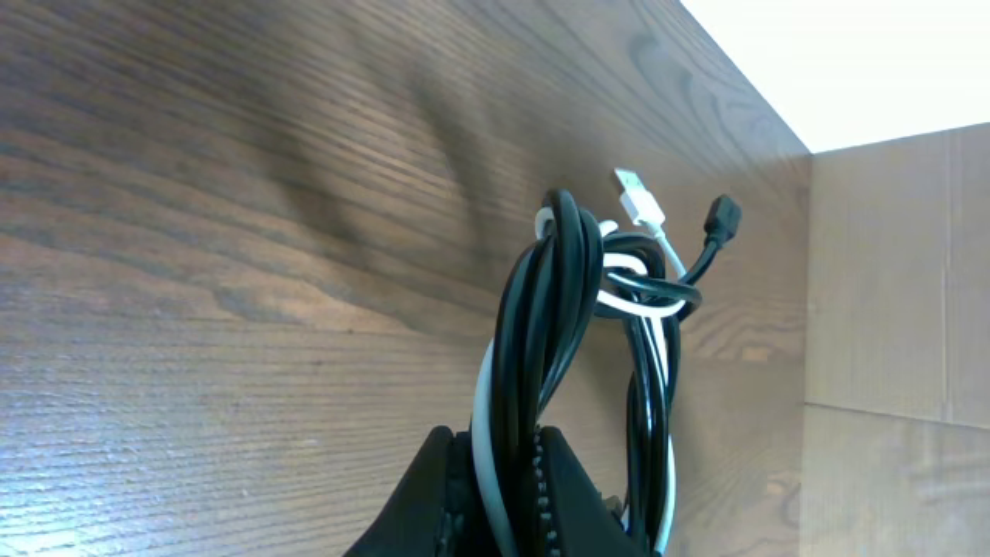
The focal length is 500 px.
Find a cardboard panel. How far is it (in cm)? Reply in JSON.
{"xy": [896, 310], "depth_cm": 73.2}
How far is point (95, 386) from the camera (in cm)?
17.7
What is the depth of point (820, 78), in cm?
63.2
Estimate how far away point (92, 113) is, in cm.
17.7
